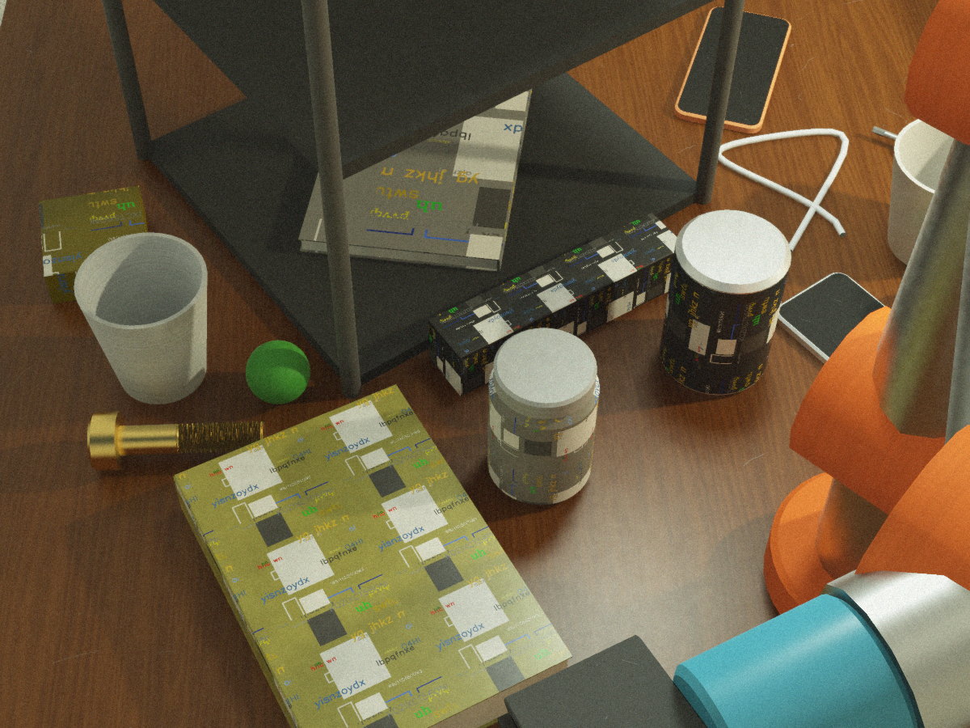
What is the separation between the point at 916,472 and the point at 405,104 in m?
0.37

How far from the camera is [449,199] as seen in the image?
1112 millimetres

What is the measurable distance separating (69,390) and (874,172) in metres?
0.62

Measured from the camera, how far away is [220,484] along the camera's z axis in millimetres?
932

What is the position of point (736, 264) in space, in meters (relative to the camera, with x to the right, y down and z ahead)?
(0.159, -0.063, 0.953)

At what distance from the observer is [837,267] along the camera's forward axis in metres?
1.10

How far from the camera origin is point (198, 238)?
1.12 metres

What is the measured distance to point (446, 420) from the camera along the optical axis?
1.01 m

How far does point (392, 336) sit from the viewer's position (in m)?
1.04

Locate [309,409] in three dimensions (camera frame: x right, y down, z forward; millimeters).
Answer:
(-118, 31, 1015)

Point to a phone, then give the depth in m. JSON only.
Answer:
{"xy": [748, 74], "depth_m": 1.230}

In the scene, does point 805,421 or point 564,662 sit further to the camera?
point 564,662

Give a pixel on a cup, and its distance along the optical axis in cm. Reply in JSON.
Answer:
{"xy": [145, 296], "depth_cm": 102.3}

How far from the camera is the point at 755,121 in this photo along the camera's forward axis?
1.19 meters

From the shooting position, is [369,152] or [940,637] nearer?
[940,637]

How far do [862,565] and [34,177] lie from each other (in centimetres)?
79.2

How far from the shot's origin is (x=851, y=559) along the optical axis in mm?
866

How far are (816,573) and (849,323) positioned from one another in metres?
0.23

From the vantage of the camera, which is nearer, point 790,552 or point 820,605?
point 820,605
